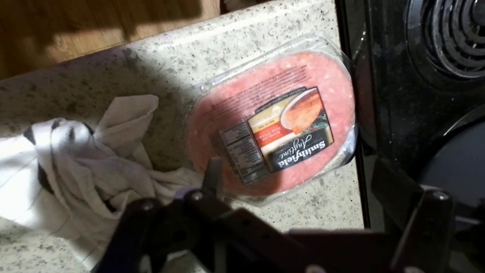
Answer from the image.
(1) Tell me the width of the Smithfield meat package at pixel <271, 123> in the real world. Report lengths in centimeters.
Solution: Around 22.0 cm across.
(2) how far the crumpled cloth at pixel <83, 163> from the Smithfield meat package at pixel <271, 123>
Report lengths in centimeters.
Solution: Just about 20.2 cm.
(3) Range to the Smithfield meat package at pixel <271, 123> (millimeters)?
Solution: Its depth is about 338 mm.
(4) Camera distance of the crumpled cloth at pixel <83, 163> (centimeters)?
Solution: Roughly 26.0 cm.
